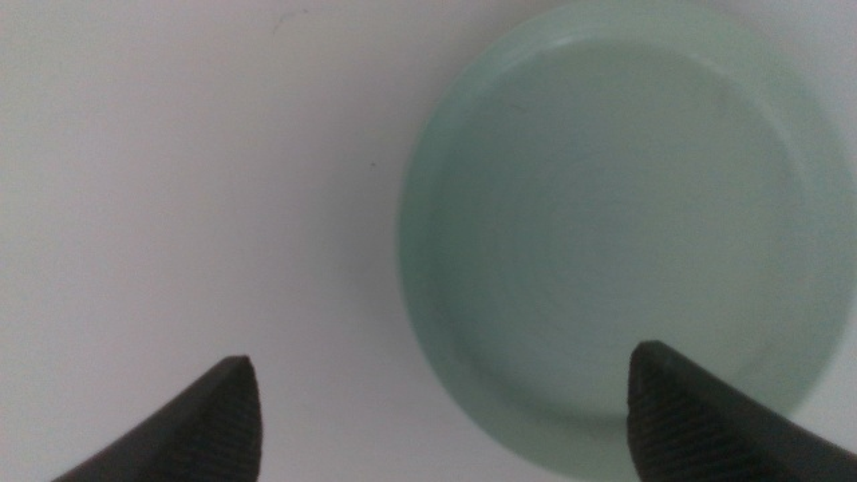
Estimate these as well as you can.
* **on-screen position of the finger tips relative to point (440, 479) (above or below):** above
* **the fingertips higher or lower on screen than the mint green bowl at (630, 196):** lower
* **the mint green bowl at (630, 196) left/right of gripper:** right
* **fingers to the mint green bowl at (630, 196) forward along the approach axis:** 13.4cm
